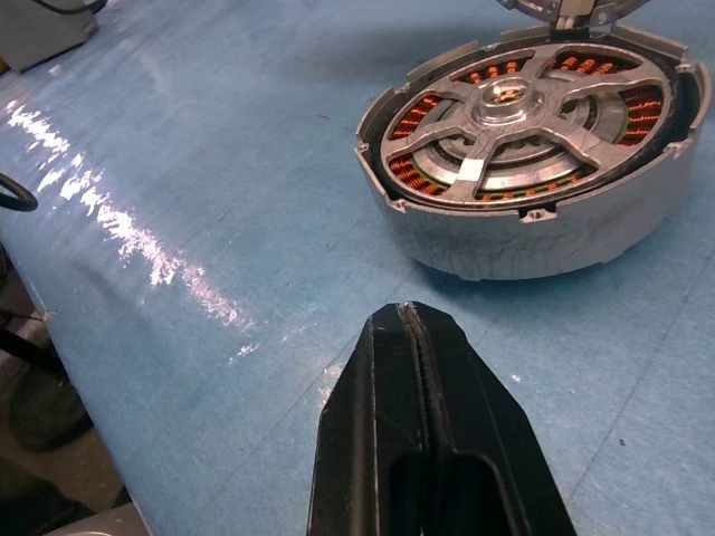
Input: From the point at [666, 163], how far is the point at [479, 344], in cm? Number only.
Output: 6.5
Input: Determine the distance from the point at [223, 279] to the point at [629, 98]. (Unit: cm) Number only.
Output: 15.4
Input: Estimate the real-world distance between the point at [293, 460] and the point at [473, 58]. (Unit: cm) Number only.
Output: 14.9
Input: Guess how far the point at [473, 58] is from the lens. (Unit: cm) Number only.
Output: 16.0
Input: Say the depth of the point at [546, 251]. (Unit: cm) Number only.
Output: 11.6
